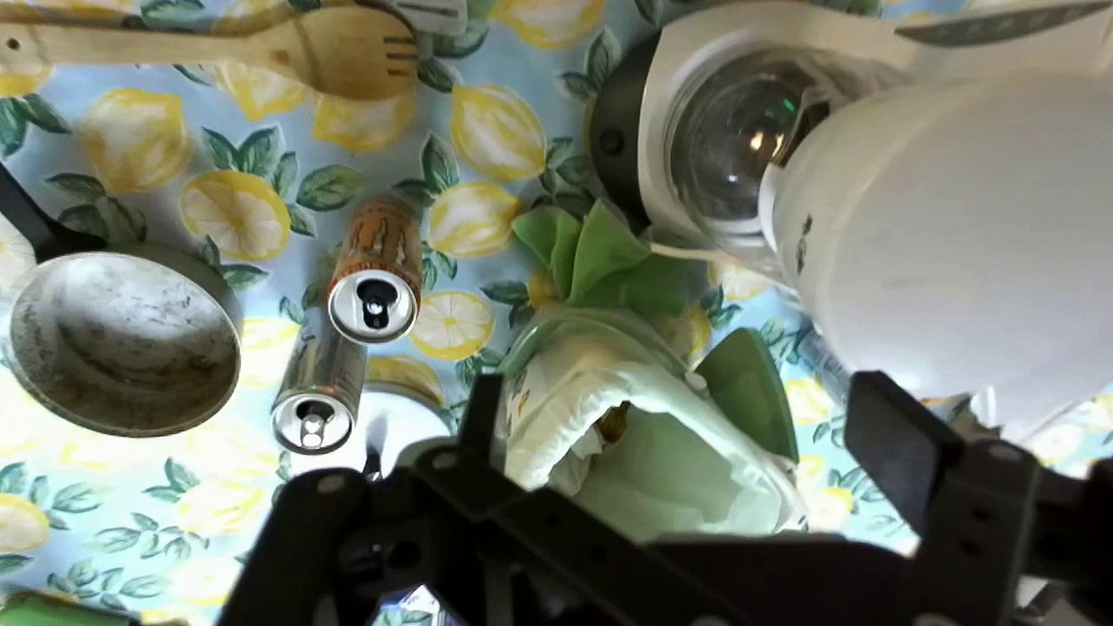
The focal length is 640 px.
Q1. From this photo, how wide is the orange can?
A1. Around 54 mm, I'd say.

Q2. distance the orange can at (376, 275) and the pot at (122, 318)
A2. 291 mm

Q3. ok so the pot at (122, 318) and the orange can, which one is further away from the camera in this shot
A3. Probably the pot.

